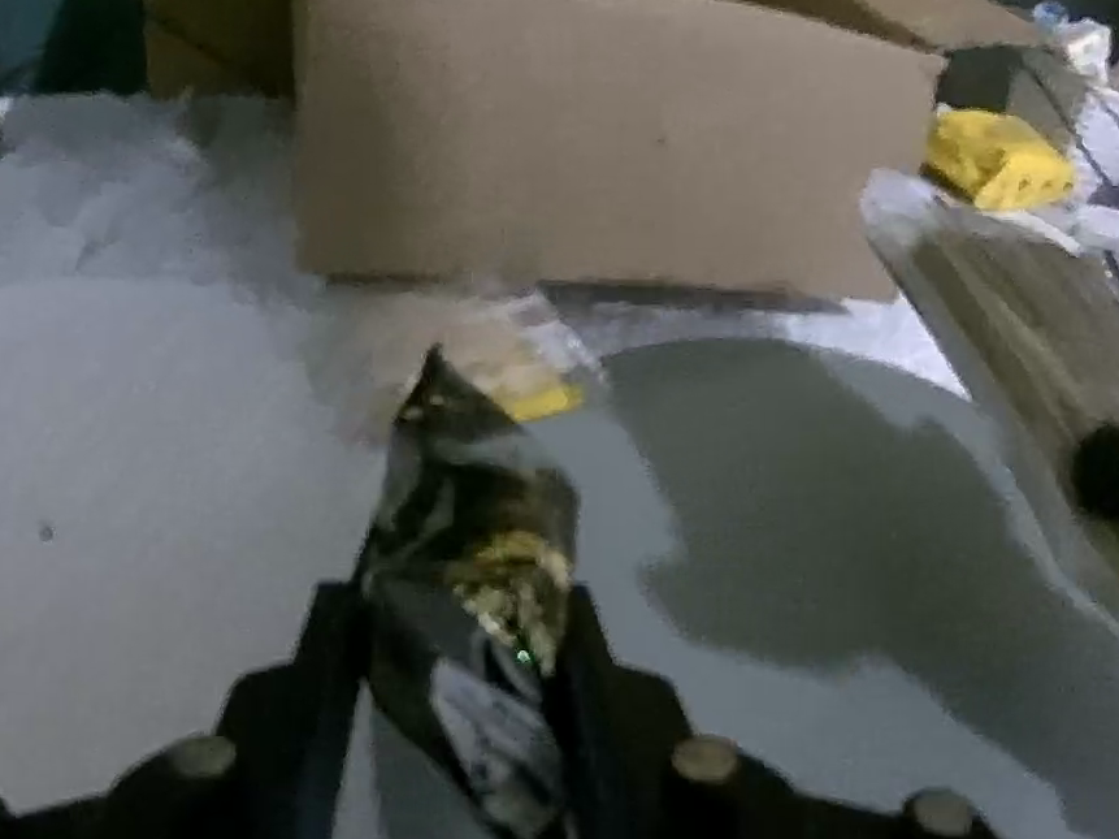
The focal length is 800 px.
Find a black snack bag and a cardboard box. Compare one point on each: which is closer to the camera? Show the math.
Black snack bag: at (469, 548), depth ≈ 10.5 cm
Cardboard box: at (534, 60), depth ≈ 25.0 cm
Comparison: 10.5 < 25.0
Closer to the camera: black snack bag
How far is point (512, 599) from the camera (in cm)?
9.8
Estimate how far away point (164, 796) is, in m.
0.068
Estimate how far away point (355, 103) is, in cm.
24.9
